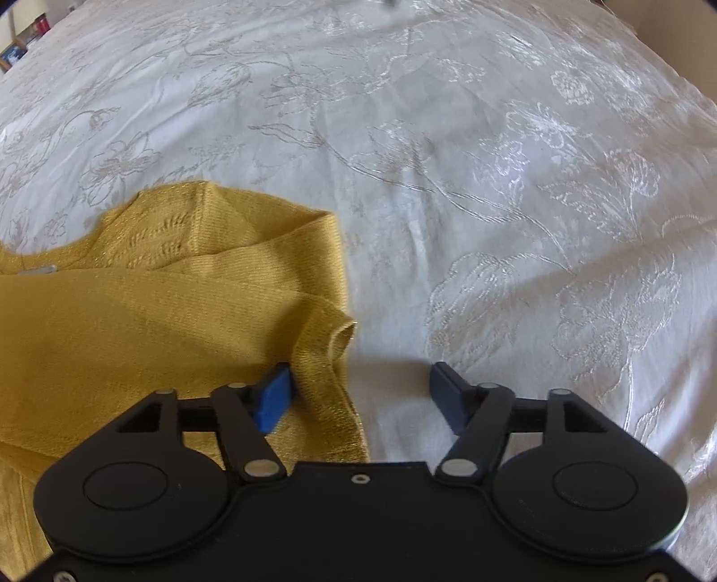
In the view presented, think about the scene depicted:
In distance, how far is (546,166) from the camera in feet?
0.576

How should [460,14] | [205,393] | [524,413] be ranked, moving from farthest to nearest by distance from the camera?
[460,14] > [205,393] > [524,413]

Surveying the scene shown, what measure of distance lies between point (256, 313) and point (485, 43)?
33.2 centimetres

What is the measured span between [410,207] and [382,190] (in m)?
0.017

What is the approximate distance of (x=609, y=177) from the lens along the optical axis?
17.0 cm

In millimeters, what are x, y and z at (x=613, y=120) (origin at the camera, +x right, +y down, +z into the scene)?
(222, -154, 202)

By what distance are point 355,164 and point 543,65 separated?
0.252 meters

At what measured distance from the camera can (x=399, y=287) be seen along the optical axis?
0.148 m

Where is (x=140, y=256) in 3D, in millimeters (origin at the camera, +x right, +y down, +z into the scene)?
(-118, -20, 147)

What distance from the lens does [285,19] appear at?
269mm

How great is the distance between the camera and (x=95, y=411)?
0.375ft

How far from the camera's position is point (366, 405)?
130mm

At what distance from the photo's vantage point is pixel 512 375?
0.132 meters

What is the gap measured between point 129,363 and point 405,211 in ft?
0.505

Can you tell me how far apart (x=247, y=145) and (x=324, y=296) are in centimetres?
11.1

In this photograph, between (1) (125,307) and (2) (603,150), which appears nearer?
(1) (125,307)

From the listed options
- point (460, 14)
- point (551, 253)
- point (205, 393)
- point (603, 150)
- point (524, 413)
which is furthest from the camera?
point (460, 14)

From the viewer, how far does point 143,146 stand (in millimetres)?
181

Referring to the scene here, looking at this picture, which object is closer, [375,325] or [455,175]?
[375,325]

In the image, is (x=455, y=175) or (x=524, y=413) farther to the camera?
(x=455, y=175)

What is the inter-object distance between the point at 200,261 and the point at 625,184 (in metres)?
0.262

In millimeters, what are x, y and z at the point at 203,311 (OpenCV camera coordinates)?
(-71, 8, 136)

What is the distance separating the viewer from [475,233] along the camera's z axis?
15.8cm
